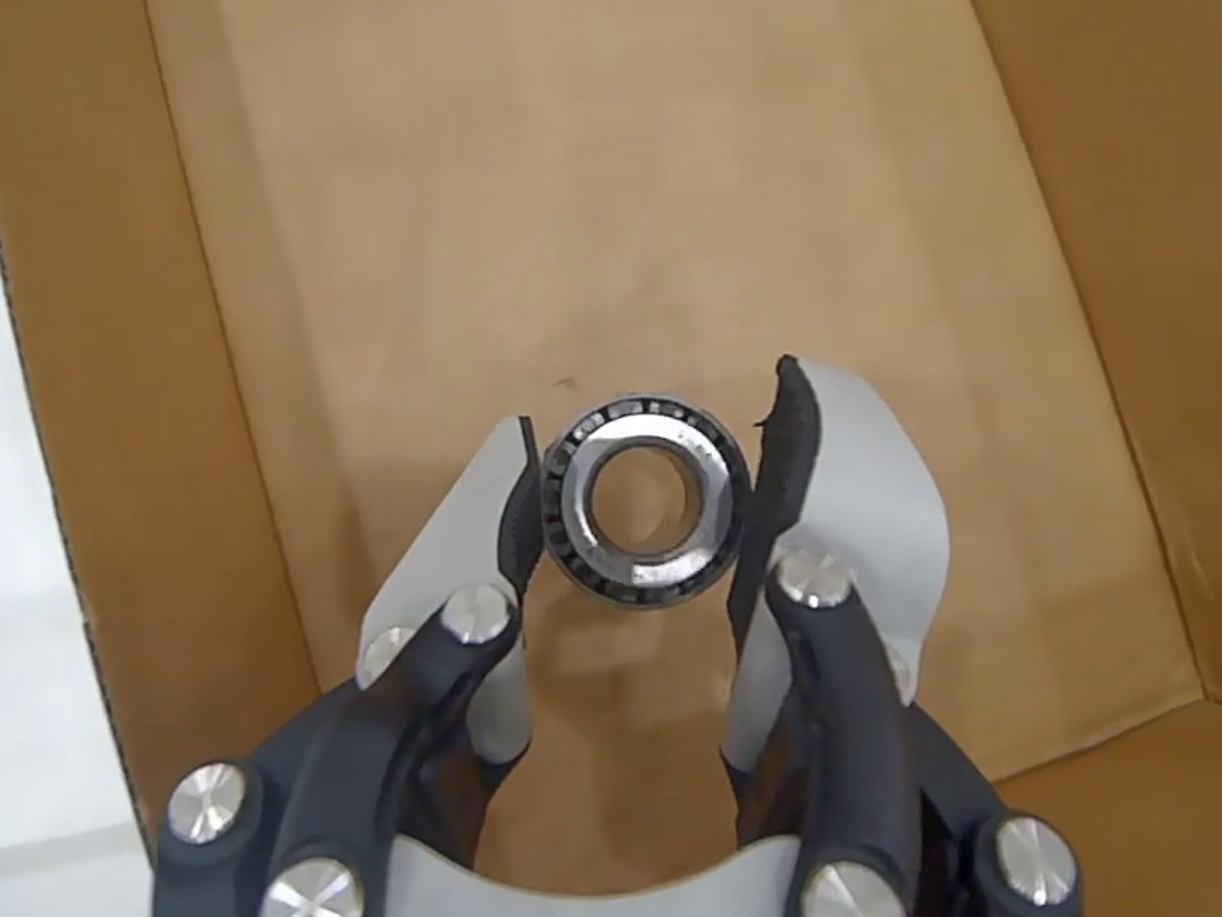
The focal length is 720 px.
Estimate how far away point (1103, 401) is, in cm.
16.5
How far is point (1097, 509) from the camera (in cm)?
16.3
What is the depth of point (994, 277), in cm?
16.7
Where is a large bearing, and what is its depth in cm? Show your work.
Location: (643, 580)
Edge pixels: (619, 603), (663, 396)
Size in the image = √((663 - 619)² + (603 - 396)²) = 212 px
Actual size ≈ 3.8 cm
Depth = focal length × actual size / size in the image = 720 × 3.8 / 212 = 12.9 cm
